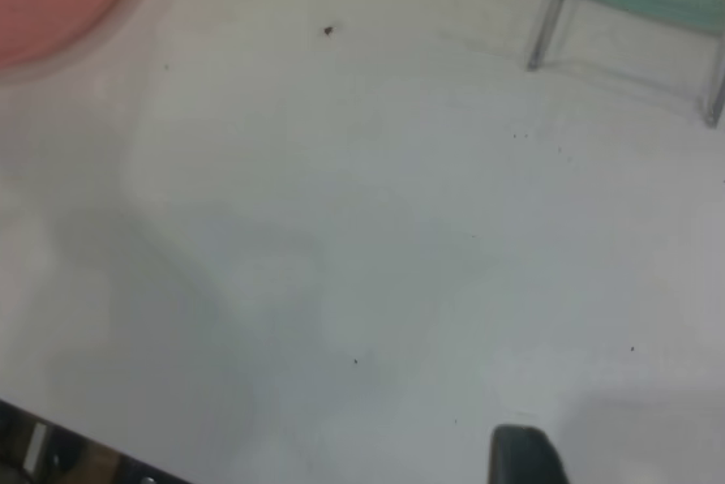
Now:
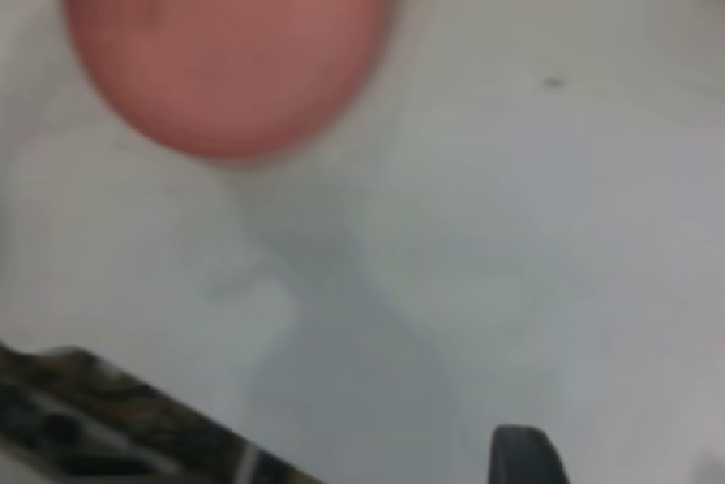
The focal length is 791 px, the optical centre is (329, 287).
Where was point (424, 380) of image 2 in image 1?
[204, 327]
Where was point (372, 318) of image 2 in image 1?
[149, 268]
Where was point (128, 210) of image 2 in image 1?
out of view
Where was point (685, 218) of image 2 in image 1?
[443, 162]
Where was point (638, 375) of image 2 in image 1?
[403, 310]
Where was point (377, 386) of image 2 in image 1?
[156, 337]
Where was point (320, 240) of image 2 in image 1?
[91, 188]
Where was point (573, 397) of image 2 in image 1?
[346, 335]
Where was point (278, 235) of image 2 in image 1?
[45, 183]
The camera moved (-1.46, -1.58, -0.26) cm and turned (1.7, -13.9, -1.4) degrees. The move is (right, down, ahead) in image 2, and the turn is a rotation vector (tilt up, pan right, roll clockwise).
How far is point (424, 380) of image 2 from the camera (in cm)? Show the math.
Same point in image 1: (204, 327)
Lens distortion: small
Without the rotation = (204, 327) rotated by (-1.7, 13.9, 1.4) degrees = (396, 350)
Disparity in y = 350 - 380 = -30 px
Pixels from centre = 350 - 287 = 63 px
Depth = (focal length * move down - pixels from centre * move ahead) / disparity = (791 * (-1.58) - 63 * (-0.26)) / (-30) = (-1249.78 - (-16.38)) / (-30) = -1233.4 / (-30) = 41.1 cm
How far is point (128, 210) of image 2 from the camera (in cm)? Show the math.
Same point in image 1: out of view, so can't triangulate
Depth by eye: about 53.0 cm
